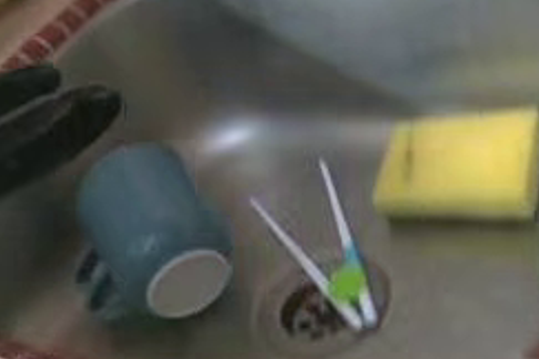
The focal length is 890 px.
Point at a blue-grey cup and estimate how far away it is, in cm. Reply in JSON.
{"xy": [149, 231], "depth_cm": 55.4}
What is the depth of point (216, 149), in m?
0.671
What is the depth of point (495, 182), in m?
0.506
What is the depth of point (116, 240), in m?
0.568
